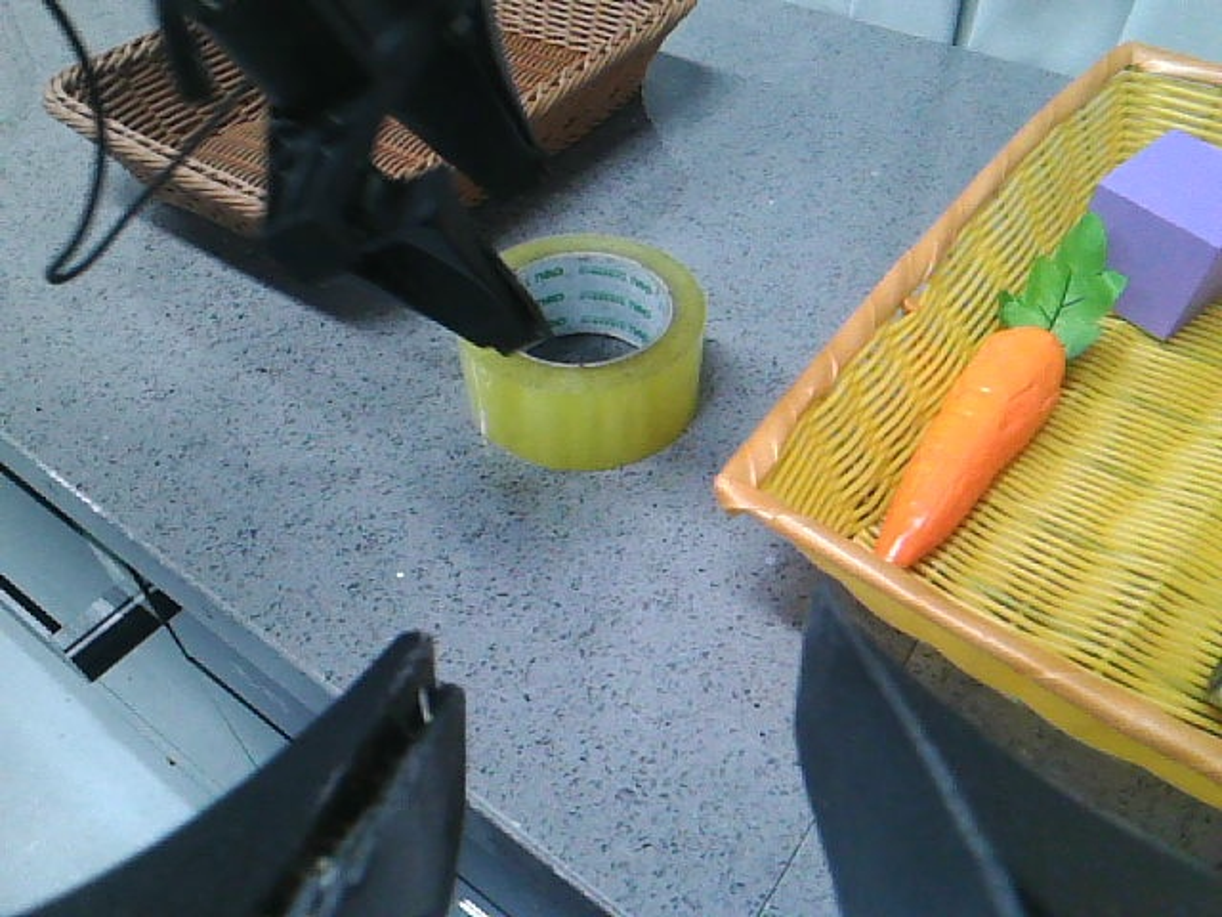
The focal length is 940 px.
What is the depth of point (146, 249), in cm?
52.9
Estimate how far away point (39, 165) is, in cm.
59.2
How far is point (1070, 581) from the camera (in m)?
0.356
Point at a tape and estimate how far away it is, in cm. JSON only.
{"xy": [608, 411], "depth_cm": 38.7}
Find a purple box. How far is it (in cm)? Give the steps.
Pixel: (1156, 201)
Endpoints: (1157, 140), (1157, 335)
Size in the image = 335 − 140 = 195 px
Physical size ≈ 8.9 cm
Distance from the camera = focal length × physical size ÷ size in the image = 940 × 8.9 ÷ 195 = 42.9 cm
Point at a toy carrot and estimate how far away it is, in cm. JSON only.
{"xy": [995, 409], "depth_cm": 37.5}
